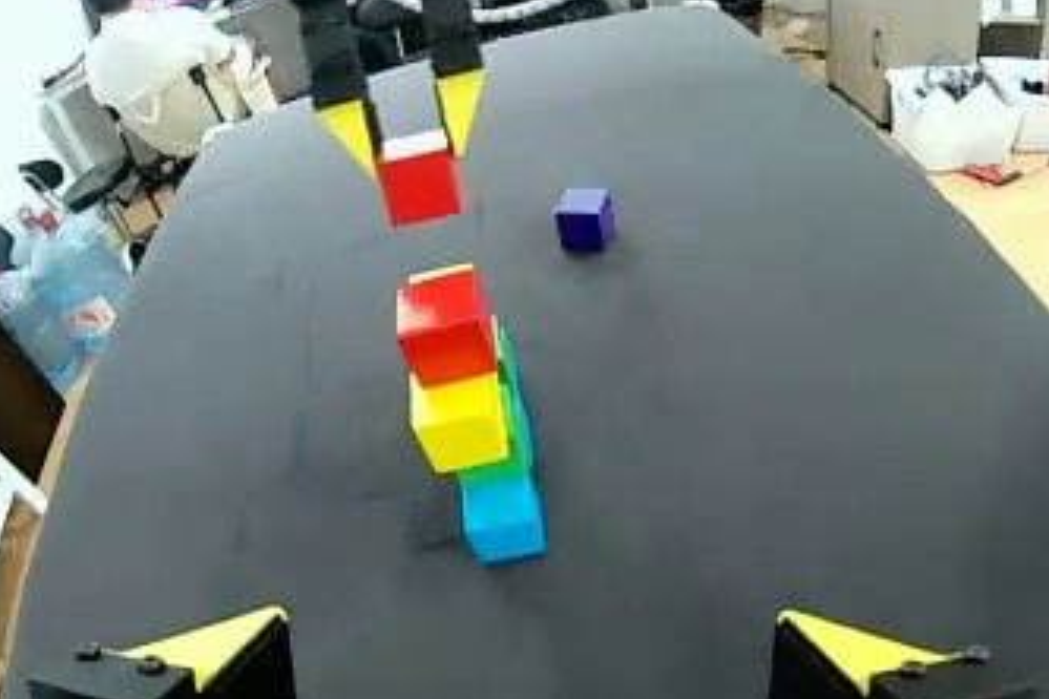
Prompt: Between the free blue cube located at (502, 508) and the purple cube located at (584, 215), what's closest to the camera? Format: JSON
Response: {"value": "free blue cube"}

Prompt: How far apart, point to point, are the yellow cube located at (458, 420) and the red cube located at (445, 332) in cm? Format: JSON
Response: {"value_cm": 3.3}

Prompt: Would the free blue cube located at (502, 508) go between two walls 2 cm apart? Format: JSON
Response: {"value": false}

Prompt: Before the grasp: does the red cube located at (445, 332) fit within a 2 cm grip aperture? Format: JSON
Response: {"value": false}

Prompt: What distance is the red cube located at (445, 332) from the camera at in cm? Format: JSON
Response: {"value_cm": 23.8}

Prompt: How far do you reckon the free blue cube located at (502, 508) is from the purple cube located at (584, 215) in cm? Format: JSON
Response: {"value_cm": 21.5}

